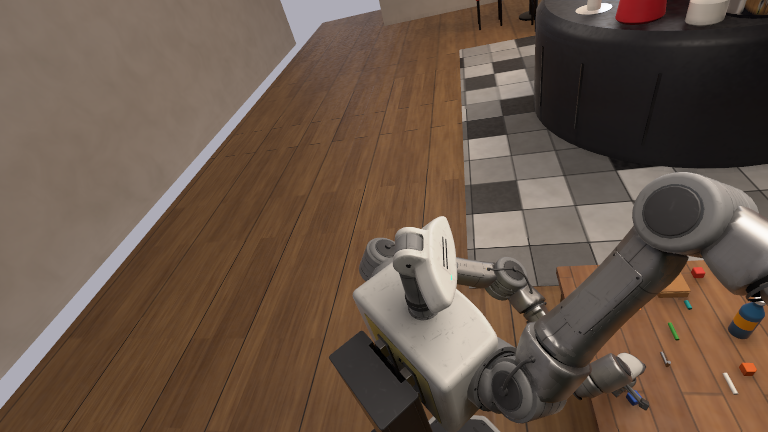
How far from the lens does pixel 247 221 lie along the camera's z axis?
3.696m

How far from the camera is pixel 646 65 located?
2.564 metres

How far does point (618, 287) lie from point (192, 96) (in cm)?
572.9

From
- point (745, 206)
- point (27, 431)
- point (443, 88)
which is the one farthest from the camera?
point (443, 88)

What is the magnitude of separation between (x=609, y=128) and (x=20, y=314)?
16.339ft

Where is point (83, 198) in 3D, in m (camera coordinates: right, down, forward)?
(-2.883, -0.168, 3.605)

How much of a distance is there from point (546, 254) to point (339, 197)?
1928mm

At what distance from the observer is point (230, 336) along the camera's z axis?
8.799 ft

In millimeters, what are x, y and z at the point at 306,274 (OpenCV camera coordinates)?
(-612, 462, 2966)

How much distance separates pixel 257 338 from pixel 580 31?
3.268 meters

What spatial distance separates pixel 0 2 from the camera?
3.089 meters

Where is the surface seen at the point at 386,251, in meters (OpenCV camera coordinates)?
(0.006, 0.091, 0.961)

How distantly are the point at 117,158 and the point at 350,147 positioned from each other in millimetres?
2468

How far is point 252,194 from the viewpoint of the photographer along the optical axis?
4051mm

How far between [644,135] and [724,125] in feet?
1.477

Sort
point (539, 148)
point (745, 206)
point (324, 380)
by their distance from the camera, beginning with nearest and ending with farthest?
point (745, 206) < point (324, 380) < point (539, 148)

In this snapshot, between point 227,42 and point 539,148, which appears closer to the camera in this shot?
point 539,148

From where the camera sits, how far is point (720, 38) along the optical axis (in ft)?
7.503

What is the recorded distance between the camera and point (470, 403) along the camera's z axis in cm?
74.8

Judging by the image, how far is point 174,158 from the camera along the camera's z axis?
473.1 centimetres

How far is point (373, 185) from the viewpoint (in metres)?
3.654

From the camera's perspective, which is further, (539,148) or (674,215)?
(539,148)

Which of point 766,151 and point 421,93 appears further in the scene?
point 421,93
